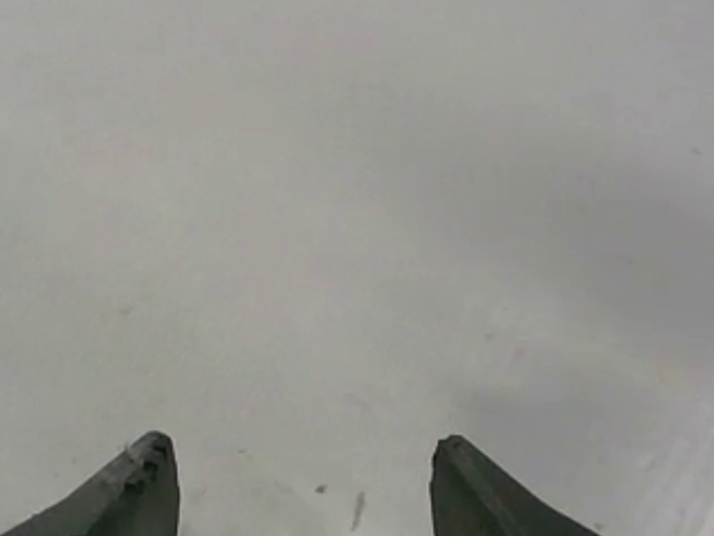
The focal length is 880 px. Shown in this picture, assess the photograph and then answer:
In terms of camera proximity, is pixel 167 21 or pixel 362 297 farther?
pixel 167 21

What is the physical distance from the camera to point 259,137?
352mm

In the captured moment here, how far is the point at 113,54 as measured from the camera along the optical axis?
14.81 inches

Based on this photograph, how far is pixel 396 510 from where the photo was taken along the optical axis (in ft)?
1.044

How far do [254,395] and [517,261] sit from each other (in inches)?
4.43

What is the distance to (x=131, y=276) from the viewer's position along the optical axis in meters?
0.361

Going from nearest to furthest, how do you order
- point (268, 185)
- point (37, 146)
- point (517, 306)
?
point (517, 306)
point (268, 185)
point (37, 146)

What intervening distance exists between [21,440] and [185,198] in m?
0.128

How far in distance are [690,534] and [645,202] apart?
0.372ft

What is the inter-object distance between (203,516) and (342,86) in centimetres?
17.8

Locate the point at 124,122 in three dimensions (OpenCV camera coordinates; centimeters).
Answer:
(-9.8, -6.1, 37.1)

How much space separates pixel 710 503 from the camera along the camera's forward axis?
11.41 inches

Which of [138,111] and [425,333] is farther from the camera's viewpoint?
[138,111]

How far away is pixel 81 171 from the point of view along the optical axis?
37.4cm

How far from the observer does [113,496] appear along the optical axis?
107mm

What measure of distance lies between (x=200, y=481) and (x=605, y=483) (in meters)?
0.154

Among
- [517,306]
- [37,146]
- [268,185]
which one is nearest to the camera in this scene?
[517,306]

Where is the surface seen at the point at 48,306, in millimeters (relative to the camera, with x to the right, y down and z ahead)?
(-133, 17, 370)

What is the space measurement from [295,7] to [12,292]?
17.1cm

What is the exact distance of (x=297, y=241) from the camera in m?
0.342

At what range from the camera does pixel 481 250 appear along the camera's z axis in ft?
1.056

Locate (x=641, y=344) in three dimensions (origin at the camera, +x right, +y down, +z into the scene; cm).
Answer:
(9.7, 2.7, 30.2)

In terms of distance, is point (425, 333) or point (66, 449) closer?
point (425, 333)
